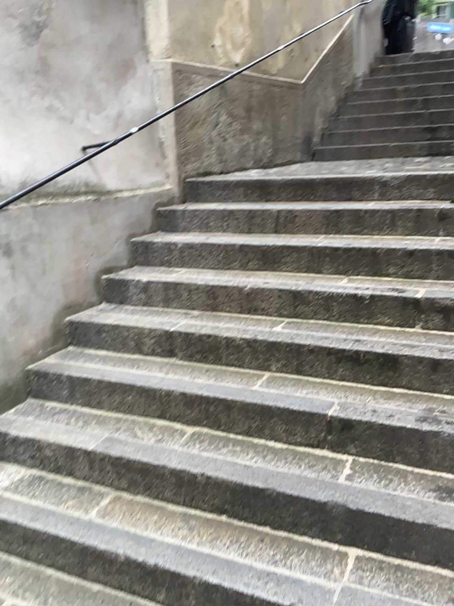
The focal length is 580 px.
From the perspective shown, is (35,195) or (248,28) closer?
(35,195)

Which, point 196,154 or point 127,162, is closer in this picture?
point 127,162

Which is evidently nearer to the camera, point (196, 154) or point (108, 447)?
point (108, 447)

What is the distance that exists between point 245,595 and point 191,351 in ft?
4.08

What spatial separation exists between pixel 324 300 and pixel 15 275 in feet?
4.95

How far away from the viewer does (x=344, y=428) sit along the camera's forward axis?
7.31 feet

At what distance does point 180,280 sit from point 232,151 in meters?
1.83

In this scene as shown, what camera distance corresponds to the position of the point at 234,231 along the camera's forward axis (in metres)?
3.52

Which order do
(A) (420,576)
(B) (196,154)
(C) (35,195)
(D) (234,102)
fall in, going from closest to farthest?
(A) (420,576), (C) (35,195), (B) (196,154), (D) (234,102)

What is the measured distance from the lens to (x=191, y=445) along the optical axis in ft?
7.74

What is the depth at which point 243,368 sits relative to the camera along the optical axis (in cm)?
266

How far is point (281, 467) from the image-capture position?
218 centimetres

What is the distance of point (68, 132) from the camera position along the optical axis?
3.18 meters

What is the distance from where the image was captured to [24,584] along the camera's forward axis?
6.92 ft

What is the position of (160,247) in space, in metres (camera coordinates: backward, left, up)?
(-3.50, 0.40, 0.33)

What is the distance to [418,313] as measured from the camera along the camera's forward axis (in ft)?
8.67

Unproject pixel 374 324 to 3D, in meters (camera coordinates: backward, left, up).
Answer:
(-2.65, -0.67, -0.10)

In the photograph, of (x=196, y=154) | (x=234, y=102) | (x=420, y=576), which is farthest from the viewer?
(x=234, y=102)

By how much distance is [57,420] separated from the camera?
8.64 feet

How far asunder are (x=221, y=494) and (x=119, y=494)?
437 mm

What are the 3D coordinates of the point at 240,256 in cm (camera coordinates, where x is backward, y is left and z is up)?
(-332, -8, 27)

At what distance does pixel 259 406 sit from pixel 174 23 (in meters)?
2.77

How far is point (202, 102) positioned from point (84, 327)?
1.99 metres
